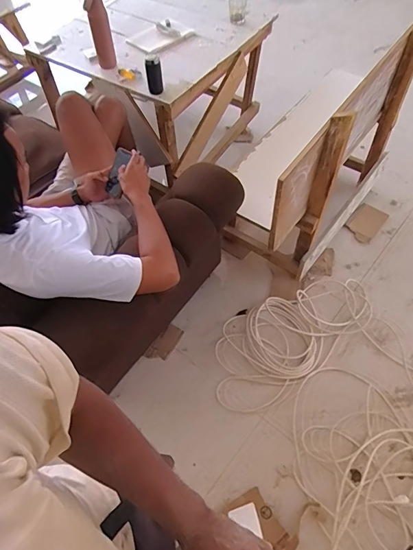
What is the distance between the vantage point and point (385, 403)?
4.638ft

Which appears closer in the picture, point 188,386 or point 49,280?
point 49,280

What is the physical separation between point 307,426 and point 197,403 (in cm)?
41.0

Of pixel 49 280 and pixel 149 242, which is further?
pixel 149 242

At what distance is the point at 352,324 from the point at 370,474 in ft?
1.876

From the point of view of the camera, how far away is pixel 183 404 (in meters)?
1.471

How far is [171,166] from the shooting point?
5.603ft

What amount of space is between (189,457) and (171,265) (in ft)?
2.508

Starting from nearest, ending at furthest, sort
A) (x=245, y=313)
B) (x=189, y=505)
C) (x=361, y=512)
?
(x=189, y=505)
(x=361, y=512)
(x=245, y=313)

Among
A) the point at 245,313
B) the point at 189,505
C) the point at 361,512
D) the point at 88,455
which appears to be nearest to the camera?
the point at 88,455

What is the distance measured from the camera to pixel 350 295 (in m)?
1.670

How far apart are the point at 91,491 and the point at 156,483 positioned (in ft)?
0.422

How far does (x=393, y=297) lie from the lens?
1.668 meters

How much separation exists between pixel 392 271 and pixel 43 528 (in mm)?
1809

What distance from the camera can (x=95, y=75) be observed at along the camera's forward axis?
152.8 cm

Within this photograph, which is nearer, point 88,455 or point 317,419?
point 88,455

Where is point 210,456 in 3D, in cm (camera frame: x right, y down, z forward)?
(1.3, 64.9, 138.5)

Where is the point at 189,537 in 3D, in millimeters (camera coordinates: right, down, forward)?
(-21, 309, 455)

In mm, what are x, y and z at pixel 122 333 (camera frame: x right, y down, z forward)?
(-210, 146, 967)

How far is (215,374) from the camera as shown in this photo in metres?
1.521

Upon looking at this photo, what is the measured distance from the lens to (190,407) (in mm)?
1467

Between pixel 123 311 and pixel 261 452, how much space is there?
76.8 cm

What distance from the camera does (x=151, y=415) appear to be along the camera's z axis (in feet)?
4.730
